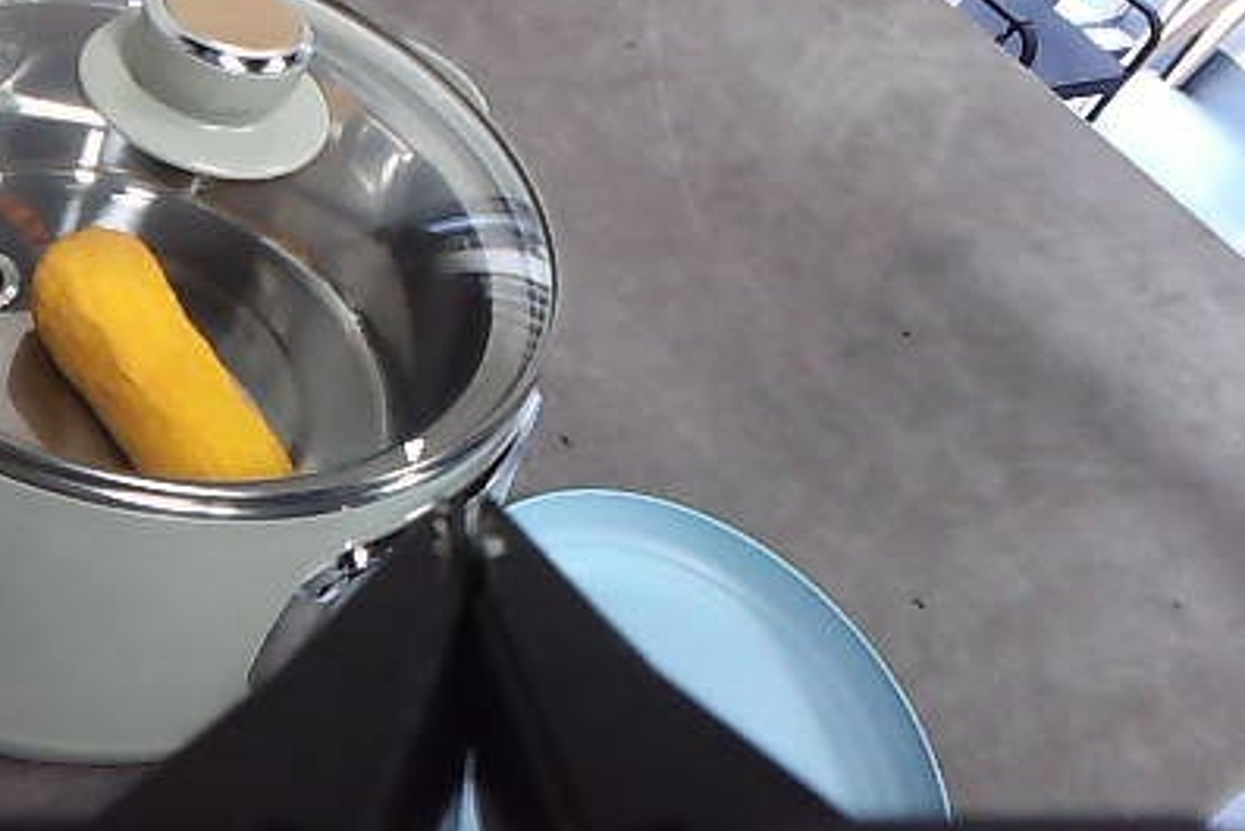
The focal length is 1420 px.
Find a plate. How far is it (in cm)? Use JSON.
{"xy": [710, 603], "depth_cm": 54.7}
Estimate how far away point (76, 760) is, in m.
0.398
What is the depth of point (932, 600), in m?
0.605
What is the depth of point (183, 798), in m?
0.080
